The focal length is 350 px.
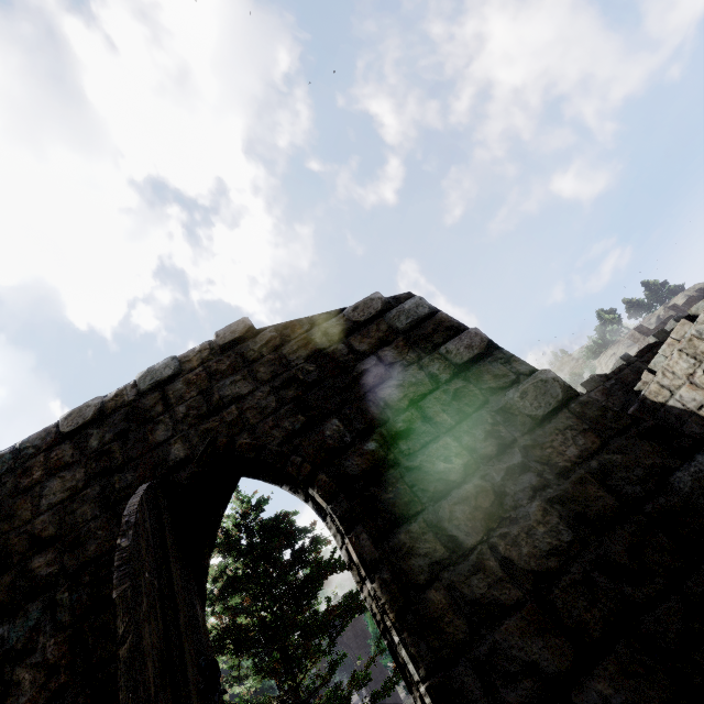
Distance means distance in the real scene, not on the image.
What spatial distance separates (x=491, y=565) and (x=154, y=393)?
4.59m

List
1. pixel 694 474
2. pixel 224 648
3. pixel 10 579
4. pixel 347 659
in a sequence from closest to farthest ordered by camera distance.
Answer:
pixel 694 474 < pixel 10 579 < pixel 224 648 < pixel 347 659

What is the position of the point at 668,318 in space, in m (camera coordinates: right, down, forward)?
(31.75, -3.37, 35.34)

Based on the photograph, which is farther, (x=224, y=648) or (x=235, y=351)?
(x=224, y=648)

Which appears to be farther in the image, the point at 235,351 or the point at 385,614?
the point at 235,351

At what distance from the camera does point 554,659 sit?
2479mm

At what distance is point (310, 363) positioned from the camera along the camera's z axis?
4.68 meters

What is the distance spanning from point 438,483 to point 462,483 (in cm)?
22

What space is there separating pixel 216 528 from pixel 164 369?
2.43 metres

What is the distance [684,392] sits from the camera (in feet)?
26.0

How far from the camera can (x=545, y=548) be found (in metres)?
2.89

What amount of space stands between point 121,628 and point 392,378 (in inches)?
124

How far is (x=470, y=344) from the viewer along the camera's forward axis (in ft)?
14.0

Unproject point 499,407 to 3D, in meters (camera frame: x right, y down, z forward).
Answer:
(1.57, 0.59, 3.73)

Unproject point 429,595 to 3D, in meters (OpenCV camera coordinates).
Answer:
(0.63, 1.98, 2.86)

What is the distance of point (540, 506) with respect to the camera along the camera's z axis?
3.08 metres

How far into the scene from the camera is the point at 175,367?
514cm

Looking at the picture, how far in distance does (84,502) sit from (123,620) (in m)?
2.52

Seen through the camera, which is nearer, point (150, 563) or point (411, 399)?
point (150, 563)

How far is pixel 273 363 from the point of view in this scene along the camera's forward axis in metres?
4.83

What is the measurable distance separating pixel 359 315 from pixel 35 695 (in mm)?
4873

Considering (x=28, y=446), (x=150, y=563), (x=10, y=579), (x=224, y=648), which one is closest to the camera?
(x=150, y=563)

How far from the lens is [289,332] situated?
514 centimetres
